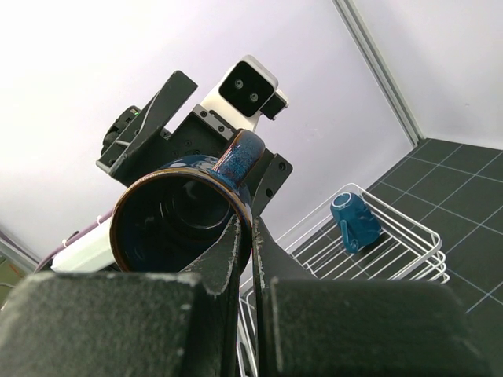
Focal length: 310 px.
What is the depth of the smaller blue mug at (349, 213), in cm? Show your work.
True size ≈ 13.0 cm
Edge pixels: (338, 194), (368, 245)
Size in the image = √((368 − 338)² + (245 − 194)²) = 59 px
Depth = focal length × true size ÷ size in the image = 310 × 13.0 ÷ 59 = 68.3 cm
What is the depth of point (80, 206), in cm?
78.0
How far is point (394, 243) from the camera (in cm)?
66.8
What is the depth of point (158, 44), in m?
0.717
